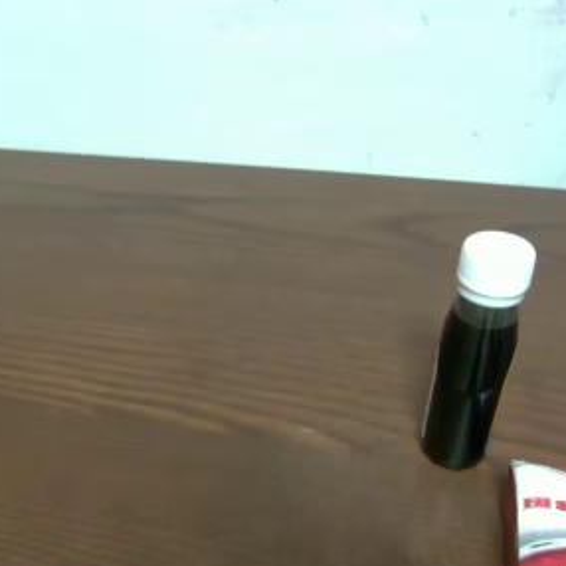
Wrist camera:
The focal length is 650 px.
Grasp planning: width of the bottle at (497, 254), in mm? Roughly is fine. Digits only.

31

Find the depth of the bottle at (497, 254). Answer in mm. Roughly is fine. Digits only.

253

